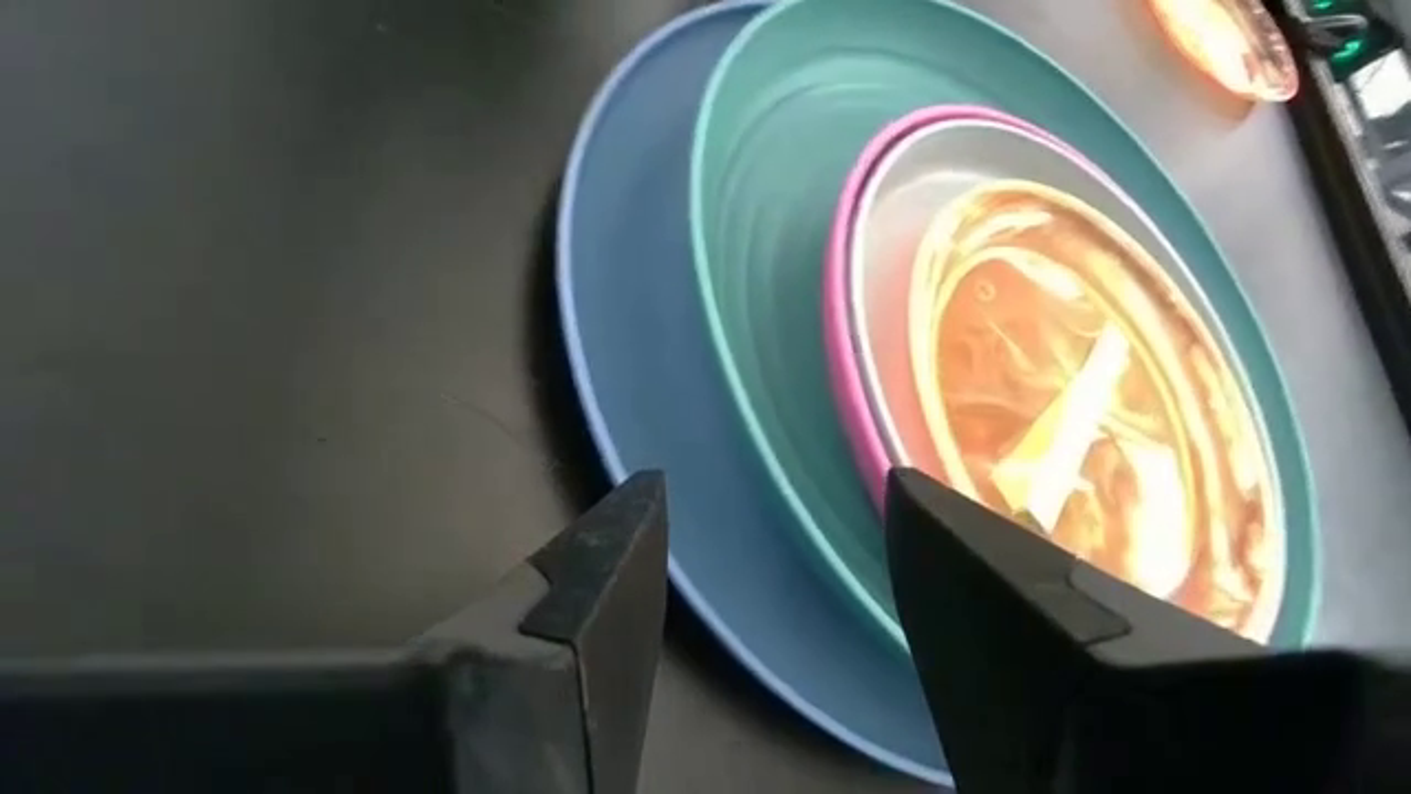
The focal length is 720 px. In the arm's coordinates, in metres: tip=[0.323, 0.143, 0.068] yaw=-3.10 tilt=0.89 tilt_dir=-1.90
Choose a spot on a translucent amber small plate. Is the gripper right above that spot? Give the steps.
Translucent amber small plate: at (1081, 398)
Where the gripper would land: (621, 596)
Error right in the picture ≈ 0.137 m
Error up in the picture ≈ 0.064 m
Picture right, in the arm's axes = (cos(yaw), sin(yaw)) = (cos(-3.10), sin(-3.10)) = (-0.999, -0.042)
Picture up, in the arm's axes = (-sin(yaw), cos(yaw)) = (0.042, -0.999)
Move = error right · picture right + error up · picture up = 0.137 · (-0.999, -0.042) + 0.064 · (0.042, -0.999) = (-0.134, -0.070) m
Goal = tip + move = (0.323, 0.143) + (-0.134, -0.070) = (0.189, 0.073) m
Distance to move = √((-0.134)² + (-0.070)²) = 0.151 m
Lined up (within 0.02 m)? 0.151 ≥ 0.02, so no
